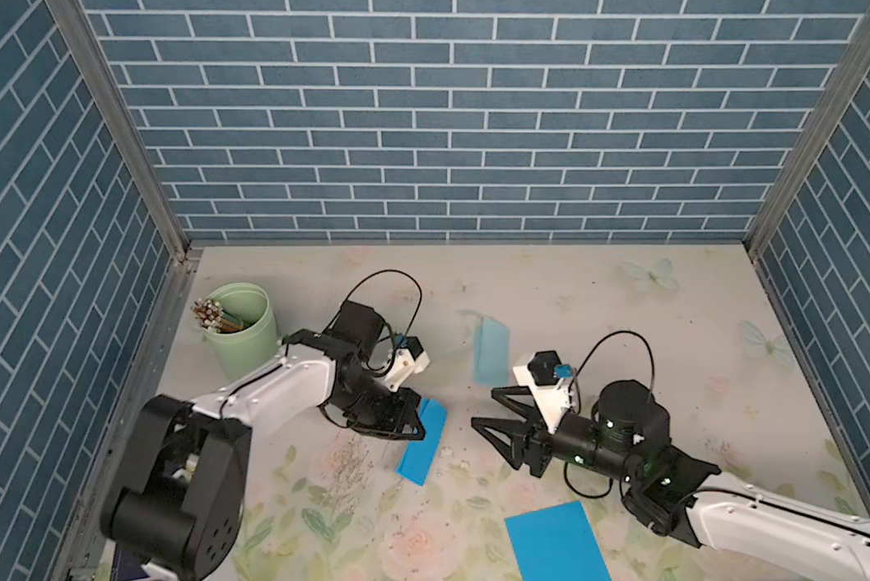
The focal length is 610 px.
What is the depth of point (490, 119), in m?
1.050
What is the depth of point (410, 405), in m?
0.811
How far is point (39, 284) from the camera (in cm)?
84.1
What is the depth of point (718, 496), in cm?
58.8
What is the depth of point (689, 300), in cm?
114.8
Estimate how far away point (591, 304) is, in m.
1.160
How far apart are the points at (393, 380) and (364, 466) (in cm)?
18.0
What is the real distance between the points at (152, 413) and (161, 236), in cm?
82.0
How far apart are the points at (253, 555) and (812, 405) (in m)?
0.916
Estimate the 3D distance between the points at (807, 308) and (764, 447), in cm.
30.9
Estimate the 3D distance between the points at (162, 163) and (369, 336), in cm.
61.2
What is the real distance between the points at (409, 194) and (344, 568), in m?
0.665
